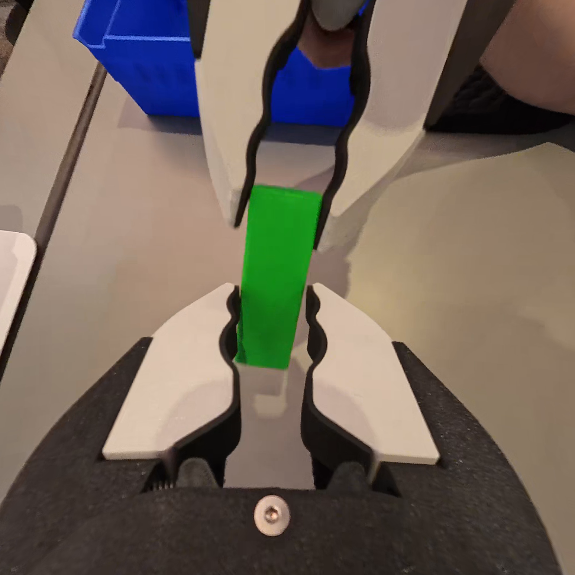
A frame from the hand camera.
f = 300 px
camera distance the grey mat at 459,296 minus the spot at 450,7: 19.6 centimeters.
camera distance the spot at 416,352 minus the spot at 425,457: 22.0 centimeters.
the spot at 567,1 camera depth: 22.7 centimeters.
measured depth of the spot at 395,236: 31.6 centimeters.
